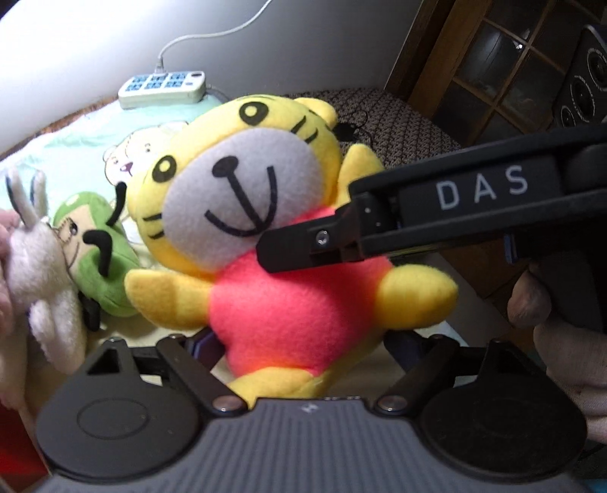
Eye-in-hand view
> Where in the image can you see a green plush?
(95, 258)
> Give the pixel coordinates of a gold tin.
I can't spot any gold tin.
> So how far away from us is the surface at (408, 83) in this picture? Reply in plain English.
It's roughly 1092 mm from the lens.
